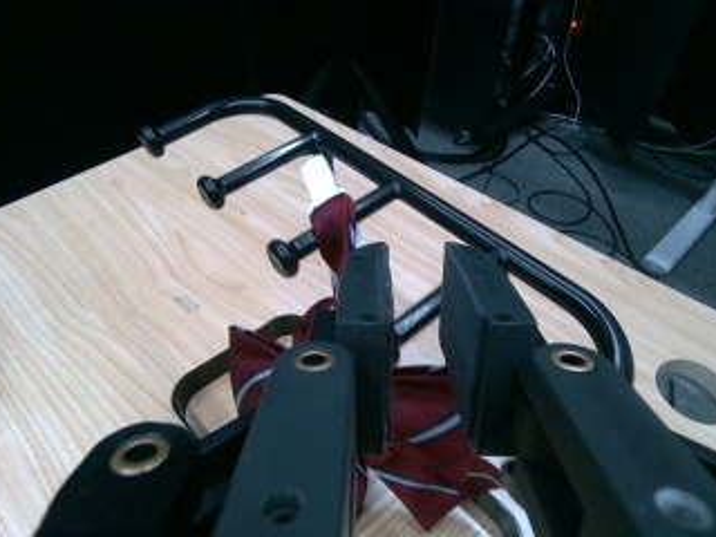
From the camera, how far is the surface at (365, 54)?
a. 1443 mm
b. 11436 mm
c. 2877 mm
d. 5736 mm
a
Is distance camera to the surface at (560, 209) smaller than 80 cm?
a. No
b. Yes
a
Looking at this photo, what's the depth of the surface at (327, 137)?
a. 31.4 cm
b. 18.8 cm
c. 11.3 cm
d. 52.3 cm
b
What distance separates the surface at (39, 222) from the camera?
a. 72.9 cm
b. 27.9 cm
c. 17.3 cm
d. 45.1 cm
d
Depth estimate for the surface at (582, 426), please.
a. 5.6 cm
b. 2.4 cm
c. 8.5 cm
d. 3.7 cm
a
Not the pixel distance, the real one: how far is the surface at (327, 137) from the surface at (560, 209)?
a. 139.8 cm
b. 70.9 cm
a
